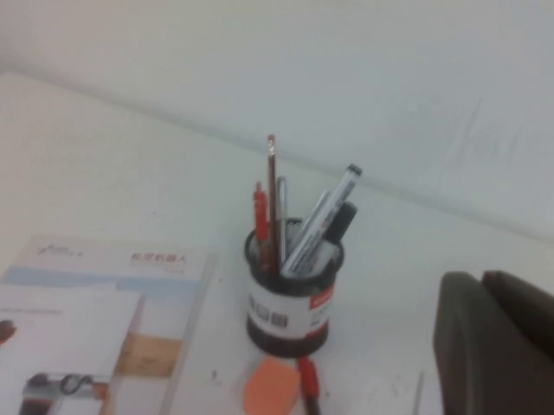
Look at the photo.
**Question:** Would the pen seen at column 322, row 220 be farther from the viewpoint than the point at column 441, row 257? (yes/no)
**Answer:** No

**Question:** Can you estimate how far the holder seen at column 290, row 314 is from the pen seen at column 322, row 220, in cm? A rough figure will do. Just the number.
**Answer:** 8

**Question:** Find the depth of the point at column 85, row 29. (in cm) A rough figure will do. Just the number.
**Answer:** 79

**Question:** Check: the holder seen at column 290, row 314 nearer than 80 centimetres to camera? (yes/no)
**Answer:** Yes

